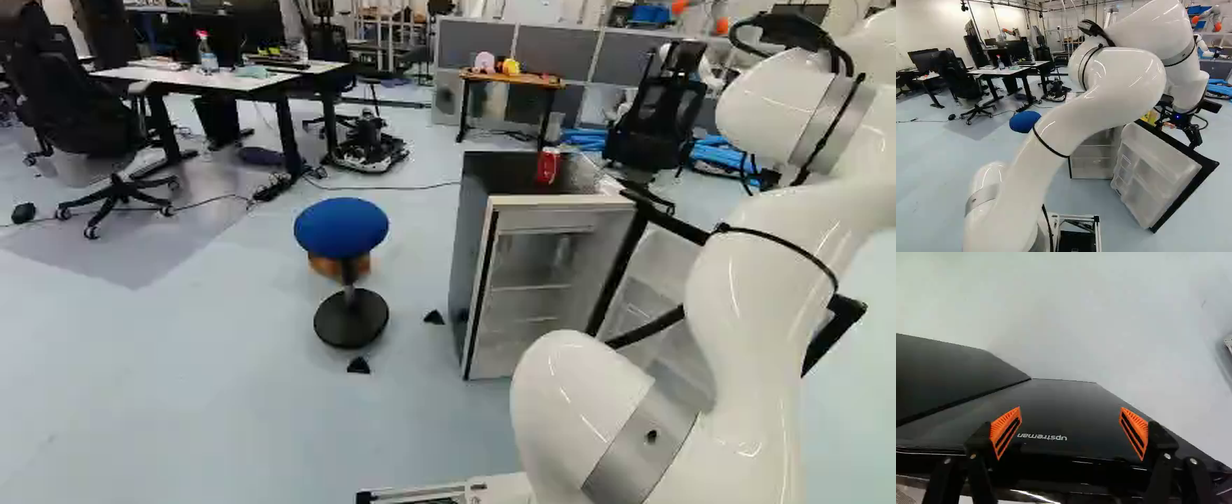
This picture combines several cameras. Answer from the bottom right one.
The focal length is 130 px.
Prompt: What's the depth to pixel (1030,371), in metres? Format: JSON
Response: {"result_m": 0.909}

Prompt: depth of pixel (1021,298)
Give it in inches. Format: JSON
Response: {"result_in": 33.2}

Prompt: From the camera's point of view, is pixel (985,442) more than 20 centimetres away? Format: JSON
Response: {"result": false}

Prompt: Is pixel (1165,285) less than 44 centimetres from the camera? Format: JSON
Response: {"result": false}

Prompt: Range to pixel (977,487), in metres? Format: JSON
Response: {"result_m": 0.082}

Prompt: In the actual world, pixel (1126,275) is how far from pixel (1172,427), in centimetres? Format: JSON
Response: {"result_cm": 114.6}

